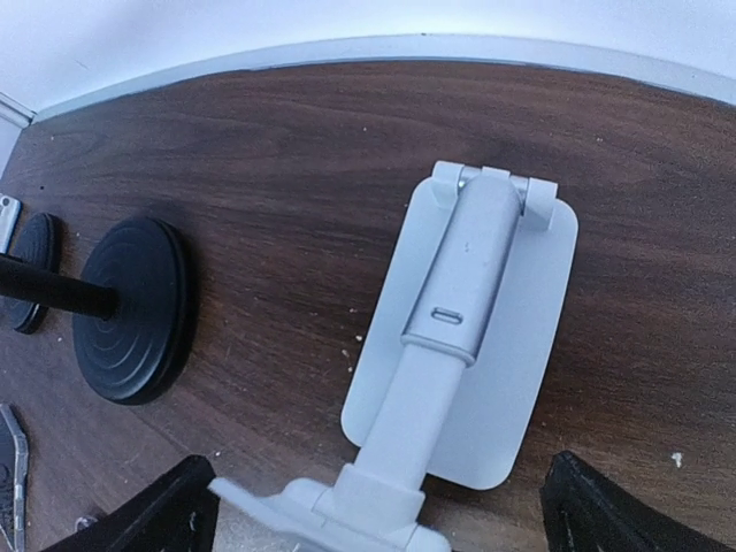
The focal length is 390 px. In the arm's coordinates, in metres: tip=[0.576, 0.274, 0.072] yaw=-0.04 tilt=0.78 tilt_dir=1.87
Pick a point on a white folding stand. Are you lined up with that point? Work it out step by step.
White folding stand: pixel (453, 362)
Where the gripper would land if it went straight down: (380, 482)
Offset right in the picture ≈ 0.020 m
Offset up in the picture ≈ 0.032 m
Picture right, in the arm's axes = (cos(yaw), sin(yaw)) = (cos(-0.04), sin(-0.04)) = (0.999, -0.040)
Picture up, in the arm's axes = (-sin(yaw), cos(yaw)) = (0.040, 0.999)
Move = offset right · picture right + offset up · picture up = 0.020 · (0.999, -0.040) + 0.032 · (0.040, 0.999) = (0.021, 0.031) m
Target = tip + move = (0.576, 0.274) + (0.021, 0.031) = (0.597, 0.305) m
Length of the move = √(0.021² + 0.031²) = 0.037 m
Lined up (within 0.02 m)? 0.037 ≥ 0.02, so no
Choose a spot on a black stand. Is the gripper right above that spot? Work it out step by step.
Black stand: pixel (133, 304)
Where the gripper would land if it went straight down: (380, 482)
Offset right in the picture ≈ -0.145 m
Offset up in the picture ≈ 0.065 m
Picture right, in the arm's axes = (cos(yaw), sin(yaw)) = (cos(-0.04), sin(-0.04)) = (0.999, -0.040)
Picture up, in the arm's axes = (-sin(yaw), cos(yaw)) = (0.040, 0.999)
Move = offset right · picture right + offset up · picture up = -0.145 · (0.999, -0.040) + 0.065 · (0.040, 0.999) = (-0.142, 0.071) m
Target = tip + move = (0.576, 0.274) + (-0.142, 0.071) = (0.434, 0.345) m
Length of the move = √((-0.142)² + 0.071²) = 0.159 m
Lined up (within 0.02 m)? 0.159 ≥ 0.02, so no
